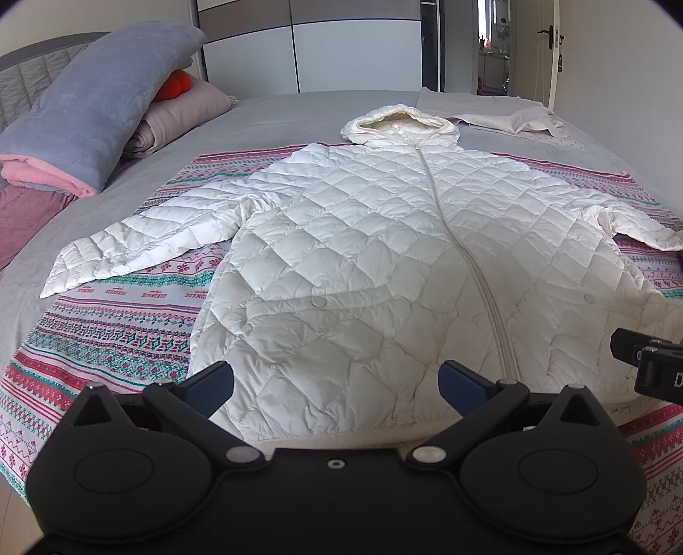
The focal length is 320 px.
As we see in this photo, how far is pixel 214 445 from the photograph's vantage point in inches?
2.43

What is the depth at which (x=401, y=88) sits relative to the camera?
190.3cm

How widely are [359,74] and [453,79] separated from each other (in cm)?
196.4

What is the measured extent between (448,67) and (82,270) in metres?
4.028

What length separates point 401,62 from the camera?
176.7cm

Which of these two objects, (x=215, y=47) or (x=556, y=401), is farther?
(x=215, y=47)

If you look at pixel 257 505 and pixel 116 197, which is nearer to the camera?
pixel 257 505

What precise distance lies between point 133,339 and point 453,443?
32.7cm

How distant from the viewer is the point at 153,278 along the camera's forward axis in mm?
355

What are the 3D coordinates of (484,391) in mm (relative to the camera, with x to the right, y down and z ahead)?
(52, 36, 97)

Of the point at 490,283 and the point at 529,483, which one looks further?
the point at 490,283

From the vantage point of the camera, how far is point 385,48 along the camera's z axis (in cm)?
170.8

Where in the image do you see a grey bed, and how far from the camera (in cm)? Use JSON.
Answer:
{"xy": [299, 111], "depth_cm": 103.6}

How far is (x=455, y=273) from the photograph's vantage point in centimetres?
27.1

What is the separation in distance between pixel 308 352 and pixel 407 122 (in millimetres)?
583

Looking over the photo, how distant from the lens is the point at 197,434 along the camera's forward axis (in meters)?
0.065

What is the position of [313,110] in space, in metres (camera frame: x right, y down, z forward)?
(-0.082, -0.656, 1.033)

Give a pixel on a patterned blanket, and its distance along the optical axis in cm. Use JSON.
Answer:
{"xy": [107, 333], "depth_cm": 28.9}

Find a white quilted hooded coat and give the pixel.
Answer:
[363, 256]

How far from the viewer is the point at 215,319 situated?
9.91 inches
